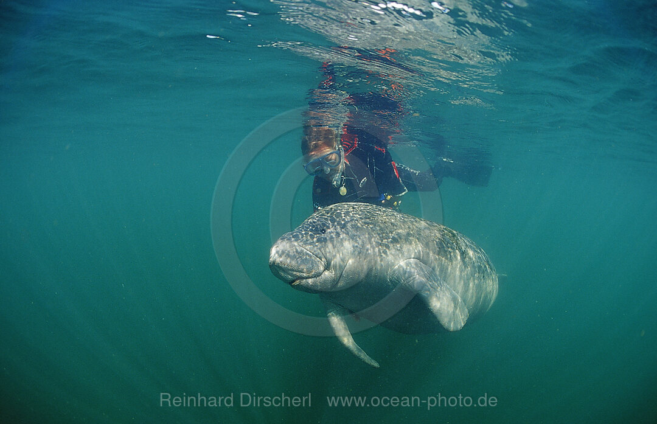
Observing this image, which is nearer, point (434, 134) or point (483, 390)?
point (483, 390)

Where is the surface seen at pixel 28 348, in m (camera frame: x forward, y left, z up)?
(9.80, 9.16, -4.17)

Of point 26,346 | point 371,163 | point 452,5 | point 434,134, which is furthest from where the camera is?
point 434,134

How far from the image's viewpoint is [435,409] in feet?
24.0

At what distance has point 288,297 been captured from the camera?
11609 millimetres

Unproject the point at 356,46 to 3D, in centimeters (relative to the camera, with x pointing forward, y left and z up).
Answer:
(800, -71, 413)

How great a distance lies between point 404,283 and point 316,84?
851cm

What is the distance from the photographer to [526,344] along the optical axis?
11078mm

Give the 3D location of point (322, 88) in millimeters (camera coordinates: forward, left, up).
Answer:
(11258, 224, 4337)

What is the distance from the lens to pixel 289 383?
24.0ft

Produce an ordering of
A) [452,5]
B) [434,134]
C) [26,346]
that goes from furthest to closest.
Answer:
[434,134] → [26,346] → [452,5]

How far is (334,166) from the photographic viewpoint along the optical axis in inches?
258

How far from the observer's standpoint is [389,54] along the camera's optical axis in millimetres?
8359

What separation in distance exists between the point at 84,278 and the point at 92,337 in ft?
27.2

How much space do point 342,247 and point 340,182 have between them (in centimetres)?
222

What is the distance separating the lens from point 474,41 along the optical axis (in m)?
7.57

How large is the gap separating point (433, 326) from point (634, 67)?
9.14m

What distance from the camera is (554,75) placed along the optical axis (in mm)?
9398

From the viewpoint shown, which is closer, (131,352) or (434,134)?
(131,352)

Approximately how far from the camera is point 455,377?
8367 millimetres

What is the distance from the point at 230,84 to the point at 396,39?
825 centimetres

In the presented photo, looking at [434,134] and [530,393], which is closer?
[530,393]

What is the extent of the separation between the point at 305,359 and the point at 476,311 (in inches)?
167
